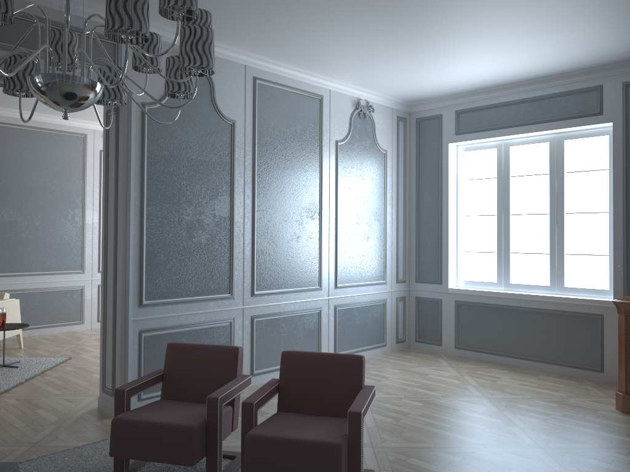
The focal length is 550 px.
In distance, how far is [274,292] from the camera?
469 cm

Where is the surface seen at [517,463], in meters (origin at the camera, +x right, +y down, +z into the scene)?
(1.11, 1.31, 3.00)

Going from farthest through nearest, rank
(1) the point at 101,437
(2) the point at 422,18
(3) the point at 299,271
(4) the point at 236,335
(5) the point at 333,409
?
(3) the point at 299,271
(4) the point at 236,335
(2) the point at 422,18
(1) the point at 101,437
(5) the point at 333,409

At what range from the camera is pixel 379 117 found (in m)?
5.79

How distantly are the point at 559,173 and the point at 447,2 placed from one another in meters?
2.44

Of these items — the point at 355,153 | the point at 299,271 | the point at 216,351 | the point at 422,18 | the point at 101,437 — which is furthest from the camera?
the point at 355,153

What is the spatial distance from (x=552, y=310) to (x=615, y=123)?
175 centimetres

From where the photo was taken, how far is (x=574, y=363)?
490 cm

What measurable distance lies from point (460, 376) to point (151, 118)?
3.85 metres

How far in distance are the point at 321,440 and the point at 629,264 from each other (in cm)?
352

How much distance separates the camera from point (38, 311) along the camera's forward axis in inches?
266

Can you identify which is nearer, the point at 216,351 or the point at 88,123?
the point at 216,351

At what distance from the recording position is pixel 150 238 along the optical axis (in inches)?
153

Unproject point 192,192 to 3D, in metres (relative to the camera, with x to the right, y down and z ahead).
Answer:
(-0.93, -0.26, 4.13)

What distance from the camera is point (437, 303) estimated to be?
5.89 meters

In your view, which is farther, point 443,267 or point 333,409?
point 443,267

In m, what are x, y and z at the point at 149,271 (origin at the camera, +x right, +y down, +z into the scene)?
(-1.17, 0.32, 3.87)

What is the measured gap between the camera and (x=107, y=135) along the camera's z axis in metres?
3.90

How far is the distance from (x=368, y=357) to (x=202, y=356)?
288 cm

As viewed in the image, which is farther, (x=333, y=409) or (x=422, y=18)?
(x=422, y=18)

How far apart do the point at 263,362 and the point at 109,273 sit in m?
1.50

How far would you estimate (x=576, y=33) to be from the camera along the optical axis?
3989mm

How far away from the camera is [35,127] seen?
6.75 m
